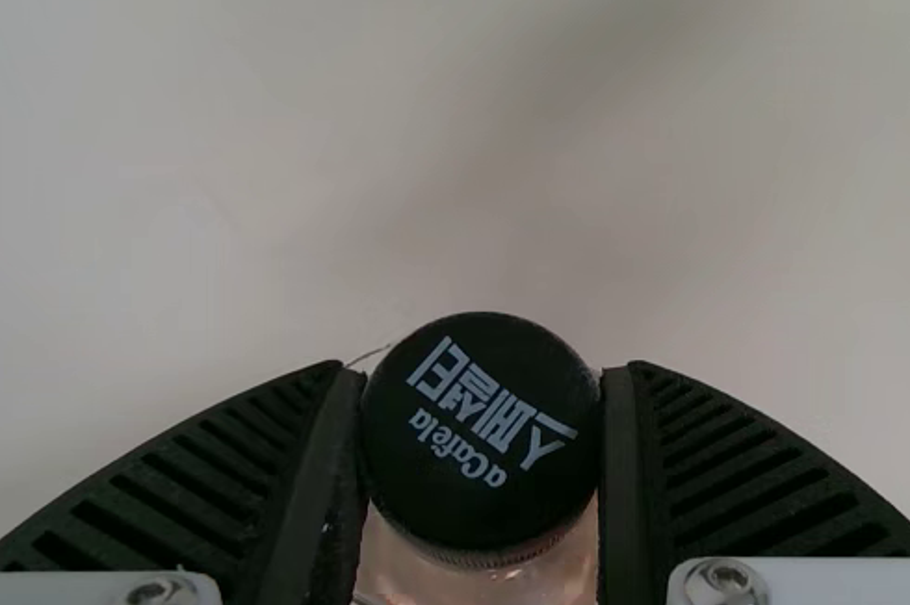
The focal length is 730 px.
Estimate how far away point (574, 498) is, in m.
0.113
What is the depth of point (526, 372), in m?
0.117
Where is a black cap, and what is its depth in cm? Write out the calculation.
Pixel: (483, 405)
Edge pixels: (481, 314), (481, 557)
Apparent size = 557 − 314 = 243 px
Physical size ≈ 3.9 cm
Distance = focal length × physical size ÷ apparent size = 730 × 3.9 ÷ 243 = 11.7 cm
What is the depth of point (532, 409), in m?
0.115
